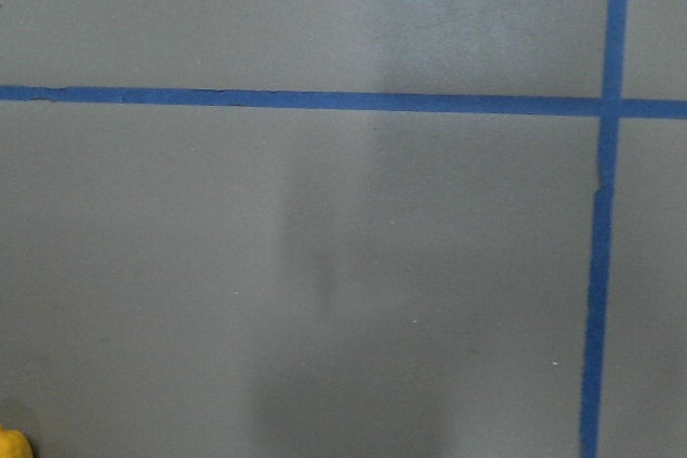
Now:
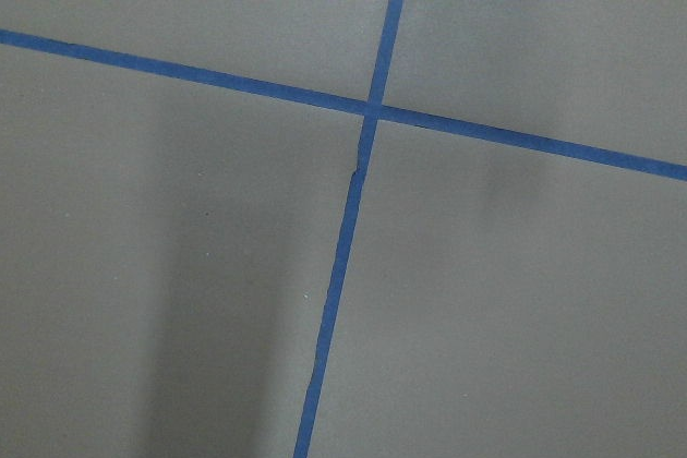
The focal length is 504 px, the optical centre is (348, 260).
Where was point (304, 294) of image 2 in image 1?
[549, 361]
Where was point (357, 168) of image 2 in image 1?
[599, 185]
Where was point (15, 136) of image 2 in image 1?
[166, 208]
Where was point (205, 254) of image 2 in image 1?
[409, 322]
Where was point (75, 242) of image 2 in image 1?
[247, 325]
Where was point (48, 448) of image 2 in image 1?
out of view
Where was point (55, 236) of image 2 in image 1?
[221, 320]
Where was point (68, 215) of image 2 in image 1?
[235, 293]
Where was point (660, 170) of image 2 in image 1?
out of view
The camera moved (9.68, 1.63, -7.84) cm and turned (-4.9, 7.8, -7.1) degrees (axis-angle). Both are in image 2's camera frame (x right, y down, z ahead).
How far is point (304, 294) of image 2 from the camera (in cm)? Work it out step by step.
Same point in image 1: (549, 361)
Lens distortion: small
Corrected for the turn = (549, 361) rotated by (4.9, -7.8, 7.1) degrees = (461, 332)
Disparity in x = 461 − 304 = 157 px
Pixels from centre = 461 − 348 = 113 px
Depth = (focal length × move right − pixels from centre × move ahead) ÷ disparity = (504 × 9.68 − 113 × (-7.84)) ÷ 157 = (4878.72 − (-885.92)) ÷ 157 = 5764.64 ÷ 157 = 36.7 cm
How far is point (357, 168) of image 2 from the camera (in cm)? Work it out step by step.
Same point in image 1: (599, 185)
Lens distortion: small
Corrected for the turn = (599, 185) rotated by (4.9, -7.8, 7.1) degrees = (531, 172)
Disparity in x = 531 − 357 = 174 px
Pixels from centre = 531 − 348 = 183 px
Depth = (focal length × move right − pixels from centre × move ahead) ÷ disparity = (504 × 9.68 − 183 × (-7.84)) ÷ 174 = (4878.72 − (-1434.72)) ÷ 174 = 6313.44 ÷ 174 = 36.3 cm
